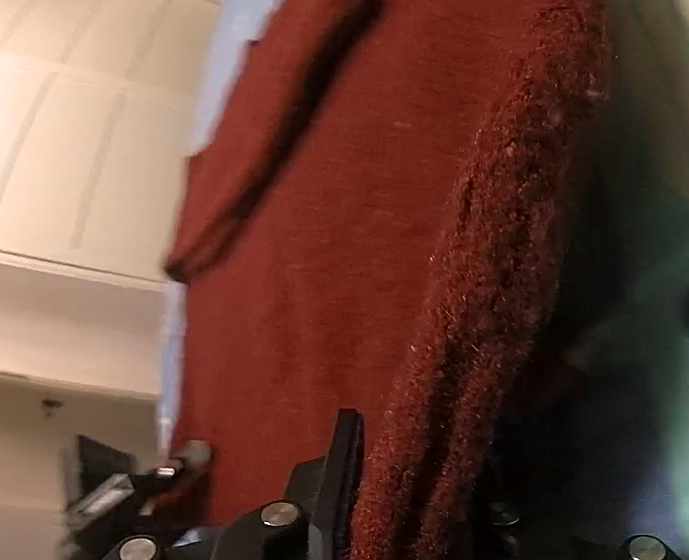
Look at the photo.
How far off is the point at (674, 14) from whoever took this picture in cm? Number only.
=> 7.8
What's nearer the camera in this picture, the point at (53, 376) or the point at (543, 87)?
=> point at (543, 87)
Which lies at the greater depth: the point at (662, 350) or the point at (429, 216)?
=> point at (429, 216)
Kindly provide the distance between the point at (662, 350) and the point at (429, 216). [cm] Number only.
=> 7.9
